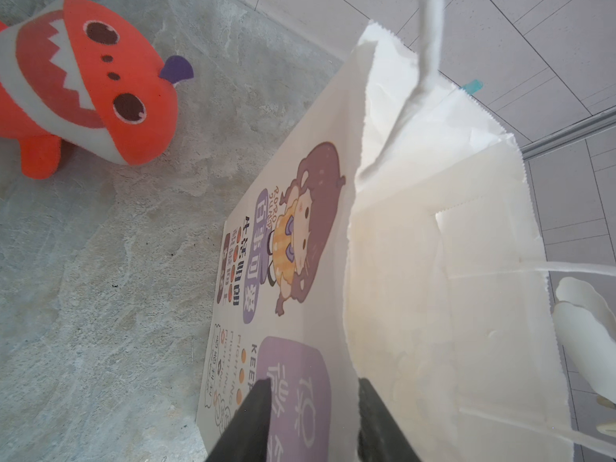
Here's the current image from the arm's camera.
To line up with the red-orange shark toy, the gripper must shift left.
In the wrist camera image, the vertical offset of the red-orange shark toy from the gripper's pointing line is 4 inches up.
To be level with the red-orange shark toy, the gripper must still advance 7 inches.
